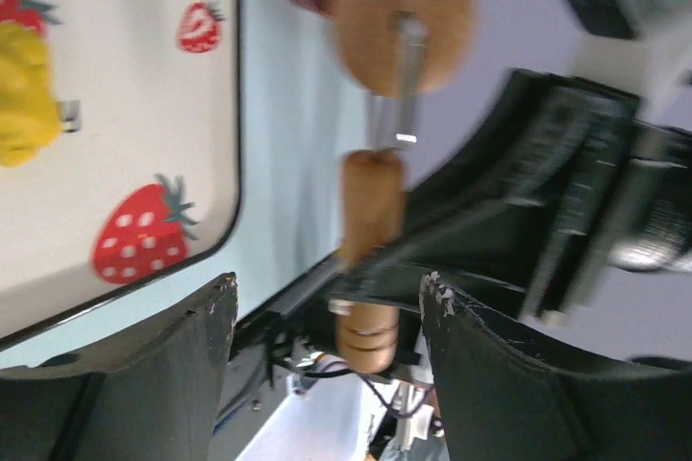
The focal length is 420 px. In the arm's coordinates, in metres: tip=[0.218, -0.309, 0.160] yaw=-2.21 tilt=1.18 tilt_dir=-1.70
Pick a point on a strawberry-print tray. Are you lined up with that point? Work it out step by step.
Strawberry-print tray: pixel (55, 230)
Spot straight below the gripper: (53, 218)
Error right in the picture ≈ -0.001 m
Error up in the picture ≈ -0.007 m
Picture right, in the arm's axes = (cos(yaw), sin(yaw)) = (cos(-2.21), sin(-2.21)) = (-0.597, -0.803)
Picture up, in the arm's axes = (-sin(yaw), cos(yaw)) = (0.803, -0.597)
Move = error right * picture right + error up * picture up = -0.001 * (-0.597, -0.803) + (-0.007) * (0.803, -0.597) = (-0.005, 0.005) m
New position = tip + move = (0.218, -0.309) + (-0.005, 0.005) = (0.213, -0.304) m
Length of the move = sqrt((-0.005)^2 + 0.005^2) = 0.007 m
Lined up (within 0.02 m)? 0.007 < 0.02, so yes
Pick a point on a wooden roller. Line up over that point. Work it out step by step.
Wooden roller: pixel (372, 192)
Spot straight below the gripper: (53, 218)
Error right in the picture ≈ 0.039 m
Error up in the picture ≈ 0.024 m
Picture right, in the arm's axes = (cos(yaw), sin(yaw)) = (cos(-2.21), sin(-2.21)) = (-0.597, -0.803)
Picture up, in the arm's axes = (-sin(yaw), cos(yaw)) = (0.803, -0.597)
Move = error right * picture right + error up * picture up = 0.039 * (-0.597, -0.803) + 0.024 * (0.803, -0.597) = (-0.004, -0.046) m
New position = tip + move = (0.218, -0.309) + (-0.004, -0.046) = (0.214, -0.355) m
Length of the move = sqrt((-0.004)^2 + (-0.046)^2) = 0.046 m
Lined up already (within 0.02 m)? 0.046 >= 0.02, so no
